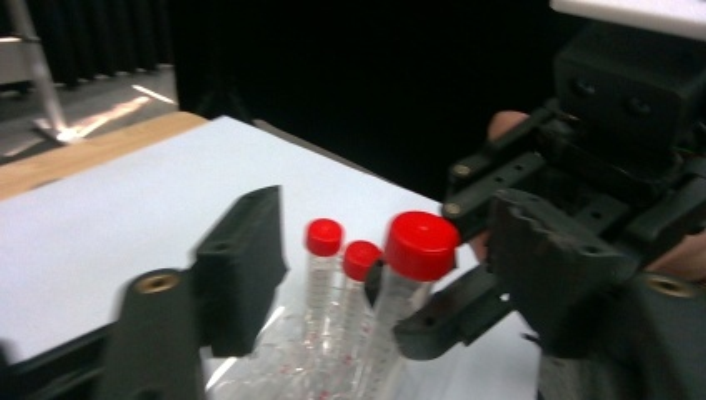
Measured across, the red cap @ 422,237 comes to 2 cm.
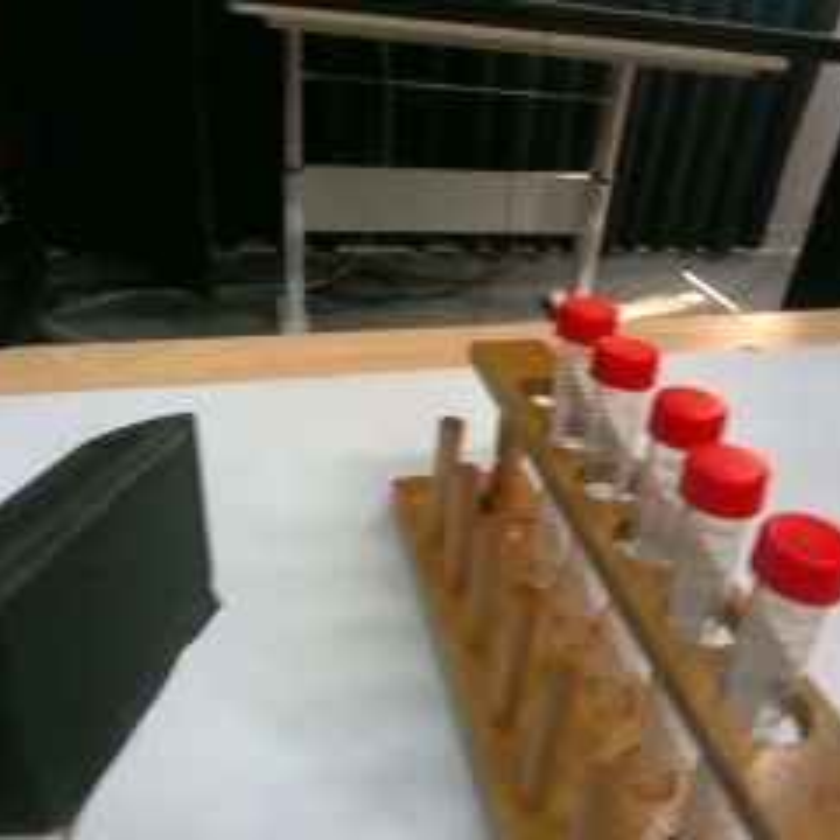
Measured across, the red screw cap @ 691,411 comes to 2 cm.
